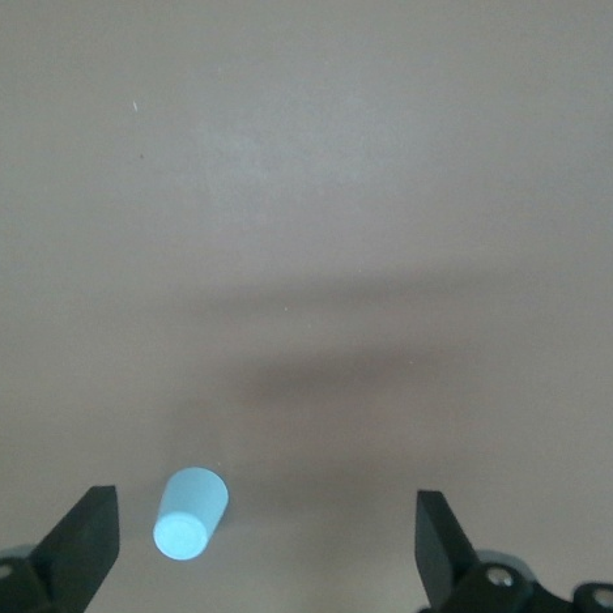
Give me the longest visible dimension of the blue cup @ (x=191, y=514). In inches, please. Taking its longest dimension, the blue cup @ (x=191, y=514) measures about 4.1 inches.
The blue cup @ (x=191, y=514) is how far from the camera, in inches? The camera is separated from the blue cup @ (x=191, y=514) by 20.5 inches.
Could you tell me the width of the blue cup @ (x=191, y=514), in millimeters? A gripper closing on the blue cup @ (x=191, y=514) needs an opening of about 68 millimeters.
